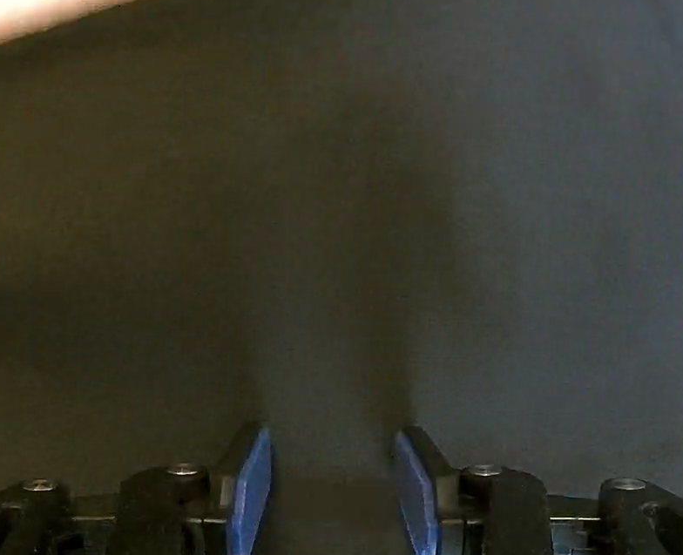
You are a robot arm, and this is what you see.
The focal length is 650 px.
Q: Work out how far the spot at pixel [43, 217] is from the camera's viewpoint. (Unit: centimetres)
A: Around 15.6 cm.
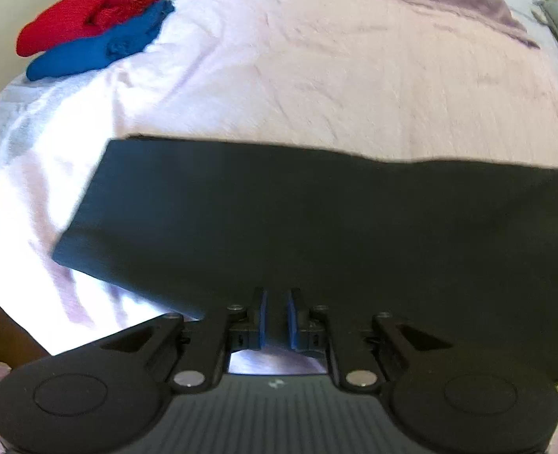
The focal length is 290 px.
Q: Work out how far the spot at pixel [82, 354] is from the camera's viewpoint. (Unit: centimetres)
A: Around 6.0 cm.
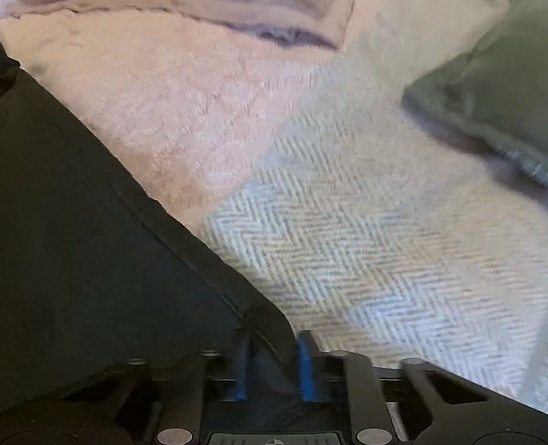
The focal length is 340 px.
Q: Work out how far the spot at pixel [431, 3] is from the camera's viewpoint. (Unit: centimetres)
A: Around 27.7 cm.
